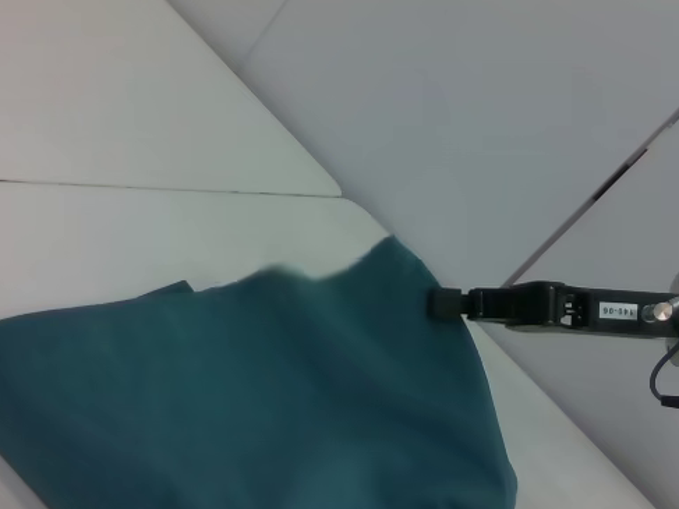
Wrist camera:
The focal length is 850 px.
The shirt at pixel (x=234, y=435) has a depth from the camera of 43.1 centimetres.
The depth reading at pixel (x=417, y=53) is 85.8 centimetres.
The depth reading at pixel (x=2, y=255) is 42.2 centimetres.
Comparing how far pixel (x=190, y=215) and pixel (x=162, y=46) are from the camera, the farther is pixel (x=162, y=46).
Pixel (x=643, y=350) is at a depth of 77.9 centimetres.
